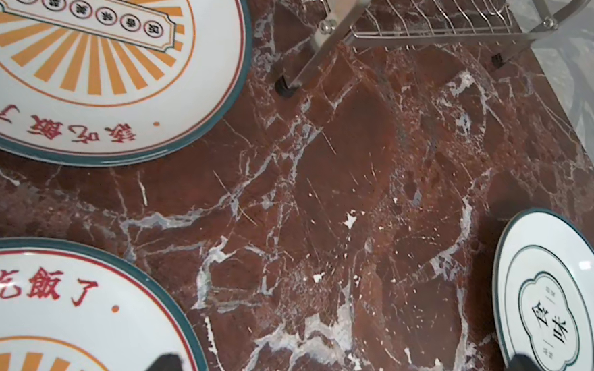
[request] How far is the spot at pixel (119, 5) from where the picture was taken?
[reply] Roughly 30.5 cm
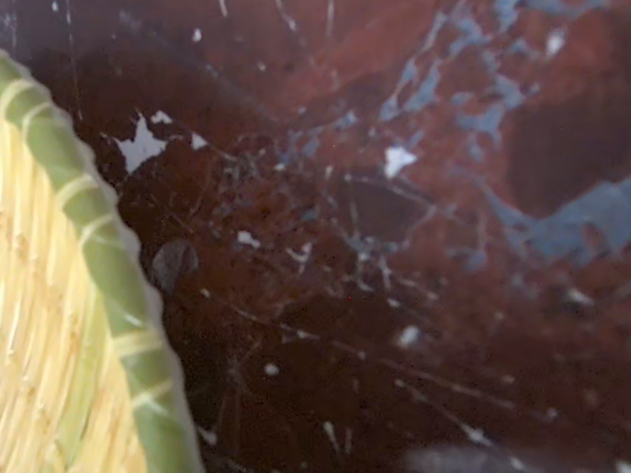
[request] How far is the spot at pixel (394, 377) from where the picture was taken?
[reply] Roughly 10.2 cm
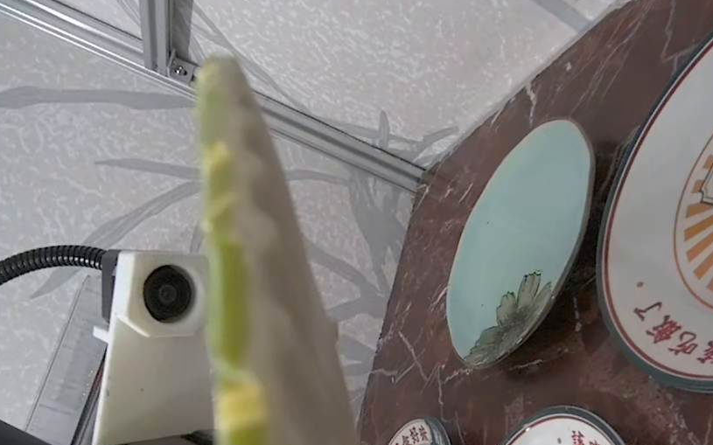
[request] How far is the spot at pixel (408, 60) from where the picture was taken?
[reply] Roughly 73.5 cm
